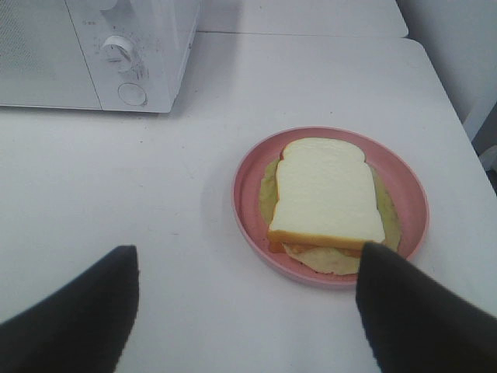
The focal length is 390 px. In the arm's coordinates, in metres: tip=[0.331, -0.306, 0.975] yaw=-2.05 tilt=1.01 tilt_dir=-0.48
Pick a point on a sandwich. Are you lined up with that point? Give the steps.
Sandwich: at (326, 190)
Going straight down, the gripper lands: below the image
Error right in the image: about 0.087 m
Error up in the image: about 0.174 m
Image right, in the arm's axes = (cos(yaw), sin(yaw)) = (cos(-2.05), sin(-2.05)) = (-0.461, -0.887)
Image up, in the arm's axes = (-sin(yaw), cos(yaw)) = (0.887, -0.461)
Move = error right * image right + error up * image up = 0.087 * (-0.461, -0.887) + 0.174 * (0.887, -0.461) = (0.114, -0.157) m
New position = tip + move = (0.331, -0.306) + (0.114, -0.157) = (0.445, -0.463) m
Distance to move = sqrt(0.114^2 + (-0.157)^2) = 0.194 m
Lined up (within 0.02 m)? 0.194 >= 0.02, so no
